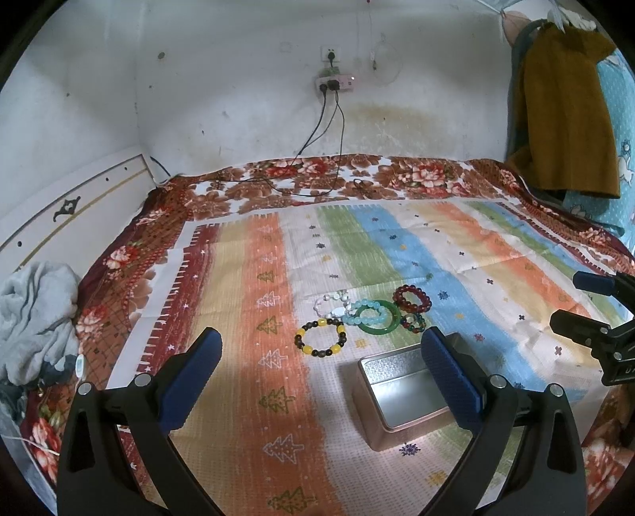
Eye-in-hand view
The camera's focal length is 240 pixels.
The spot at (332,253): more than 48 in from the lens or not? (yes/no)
No
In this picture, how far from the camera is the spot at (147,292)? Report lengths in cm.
43.2 cm
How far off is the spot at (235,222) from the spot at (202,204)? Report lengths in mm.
226 mm
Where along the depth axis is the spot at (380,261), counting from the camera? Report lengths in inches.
20.6 in
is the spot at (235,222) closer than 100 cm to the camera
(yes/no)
Yes
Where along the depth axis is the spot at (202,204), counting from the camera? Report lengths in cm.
81.2 cm
